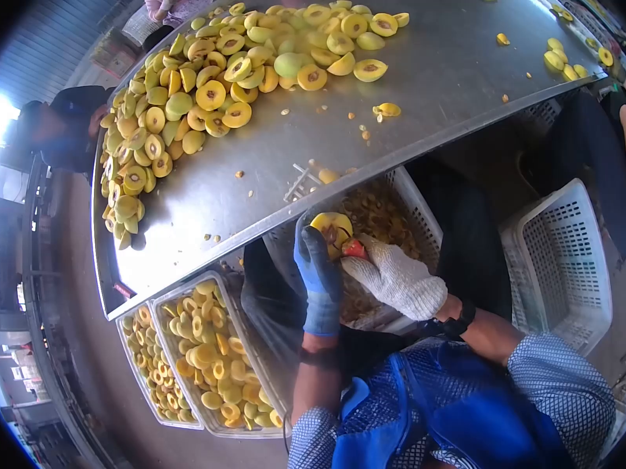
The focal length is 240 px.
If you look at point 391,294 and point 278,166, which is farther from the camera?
point 278,166

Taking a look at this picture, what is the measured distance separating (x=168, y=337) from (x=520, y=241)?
3.483ft

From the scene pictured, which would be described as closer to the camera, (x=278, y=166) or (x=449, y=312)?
(x=449, y=312)

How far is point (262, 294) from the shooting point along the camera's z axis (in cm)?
43.1

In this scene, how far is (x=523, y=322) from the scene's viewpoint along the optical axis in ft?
1.620

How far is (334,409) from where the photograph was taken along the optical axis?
296 millimetres

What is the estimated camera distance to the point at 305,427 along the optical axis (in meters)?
0.264

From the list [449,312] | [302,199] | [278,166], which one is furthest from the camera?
[278,166]

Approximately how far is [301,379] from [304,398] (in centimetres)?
3.2

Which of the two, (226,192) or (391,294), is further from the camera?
(226,192)

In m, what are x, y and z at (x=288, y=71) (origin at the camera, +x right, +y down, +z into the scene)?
(-0.054, -0.340, 0.413)

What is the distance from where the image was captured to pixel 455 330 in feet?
0.918

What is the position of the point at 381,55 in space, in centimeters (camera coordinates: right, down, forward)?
(15.7, -42.3, 43.1)

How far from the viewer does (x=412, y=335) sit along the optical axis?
1.387 feet

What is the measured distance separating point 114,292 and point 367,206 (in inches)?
34.54

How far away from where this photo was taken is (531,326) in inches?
17.21

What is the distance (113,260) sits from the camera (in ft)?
1.904

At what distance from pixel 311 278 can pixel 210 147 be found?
399 mm

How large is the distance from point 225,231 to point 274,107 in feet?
0.934

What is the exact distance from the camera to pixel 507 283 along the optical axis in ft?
1.101

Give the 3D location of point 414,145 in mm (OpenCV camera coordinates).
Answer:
(154, -135, 325)

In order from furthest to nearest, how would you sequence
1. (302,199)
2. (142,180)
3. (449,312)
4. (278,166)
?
(142,180) → (278,166) → (302,199) → (449,312)

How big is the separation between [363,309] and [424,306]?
49.1 centimetres
